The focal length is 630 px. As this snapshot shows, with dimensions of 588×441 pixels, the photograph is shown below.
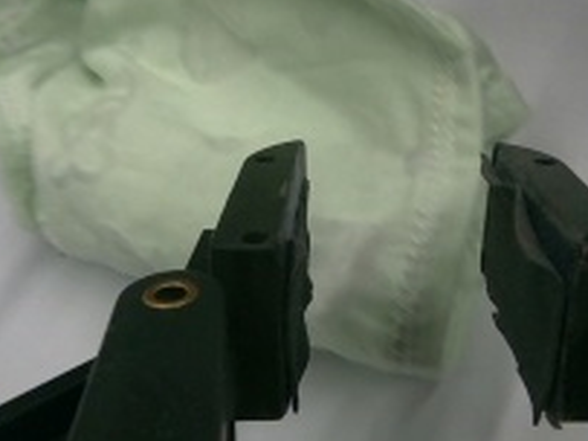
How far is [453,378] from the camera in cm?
13.1

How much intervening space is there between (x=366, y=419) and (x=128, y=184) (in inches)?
2.68

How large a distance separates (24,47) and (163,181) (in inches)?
1.97

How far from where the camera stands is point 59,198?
0.133 m

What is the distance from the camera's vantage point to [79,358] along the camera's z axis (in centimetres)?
14.9

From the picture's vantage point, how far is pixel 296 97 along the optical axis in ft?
0.434

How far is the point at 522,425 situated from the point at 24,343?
0.377ft

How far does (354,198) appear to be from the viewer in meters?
0.126

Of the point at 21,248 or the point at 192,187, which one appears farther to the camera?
the point at 21,248

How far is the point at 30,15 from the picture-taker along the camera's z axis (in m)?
0.145

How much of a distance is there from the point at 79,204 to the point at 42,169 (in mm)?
12

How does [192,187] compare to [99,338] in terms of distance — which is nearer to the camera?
[192,187]

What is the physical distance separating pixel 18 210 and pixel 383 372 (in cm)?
8.9

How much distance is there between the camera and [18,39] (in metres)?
0.146

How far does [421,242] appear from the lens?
0.117 metres

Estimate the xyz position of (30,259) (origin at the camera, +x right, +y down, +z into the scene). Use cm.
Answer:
(-6.7, 1.0, 16.8)

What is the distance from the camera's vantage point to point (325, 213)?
127 millimetres

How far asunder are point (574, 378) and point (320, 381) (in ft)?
0.243

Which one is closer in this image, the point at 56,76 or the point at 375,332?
the point at 375,332

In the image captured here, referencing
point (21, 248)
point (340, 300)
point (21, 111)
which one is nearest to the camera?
point (340, 300)

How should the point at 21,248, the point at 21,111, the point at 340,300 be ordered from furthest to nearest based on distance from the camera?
1. the point at 21,248
2. the point at 21,111
3. the point at 340,300

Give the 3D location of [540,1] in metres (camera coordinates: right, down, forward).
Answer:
(0.079, -0.070, 0.195)

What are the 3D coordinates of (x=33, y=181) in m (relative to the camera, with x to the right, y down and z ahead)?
(-0.055, -0.008, 0.140)
